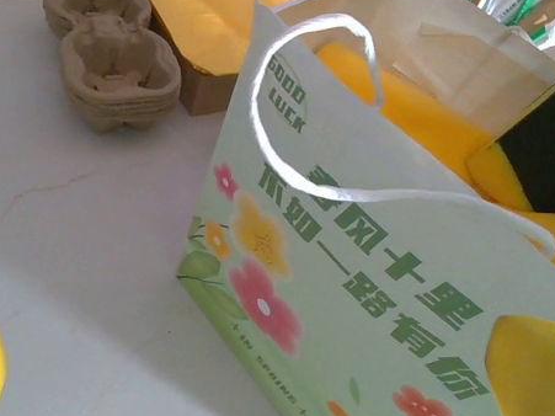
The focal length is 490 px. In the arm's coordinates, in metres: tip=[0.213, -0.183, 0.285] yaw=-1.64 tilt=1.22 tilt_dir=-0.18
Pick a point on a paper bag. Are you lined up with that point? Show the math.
Paper bag: pixel (436, 40)
Going straight down, the gripper lands: below the picture
Error right in the picture ≈ 0.125 m
Error up in the picture ≈ 0.199 m
Picture right, in the arm's axes = (cos(yaw), sin(yaw)) = (cos(-1.64), sin(-1.64)) = (-0.069, -0.998)
Picture up, in the arm's axes = (-sin(yaw), cos(yaw)) = (0.998, -0.069)
Move = error right × picture right + error up × picture up = 0.125 × (-0.069, -0.998) + 0.199 × (0.998, -0.069) = (0.190, -0.138) m
Goal = tip + move = (0.213, -0.183) + (0.190, -0.138) = (0.403, -0.321) m
Length of the move = √(0.190² + (-0.138)²) = 0.235 m
Lined up (within 0.02 m)? 0.235 ≥ 0.02, so no
